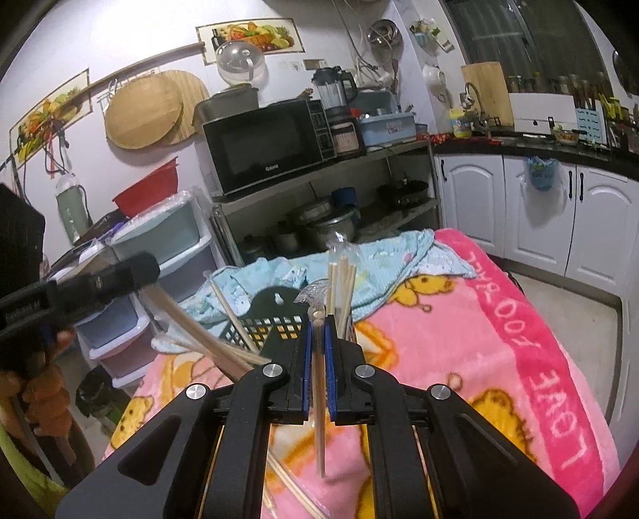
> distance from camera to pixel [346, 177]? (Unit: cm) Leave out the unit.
138.9
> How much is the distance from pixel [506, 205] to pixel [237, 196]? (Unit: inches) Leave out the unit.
49.7
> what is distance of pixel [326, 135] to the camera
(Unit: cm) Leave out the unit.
87.0
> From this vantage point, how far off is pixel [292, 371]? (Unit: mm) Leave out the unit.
80
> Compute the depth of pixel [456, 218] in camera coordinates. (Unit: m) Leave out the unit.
1.291
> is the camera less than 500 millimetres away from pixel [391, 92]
Nope.
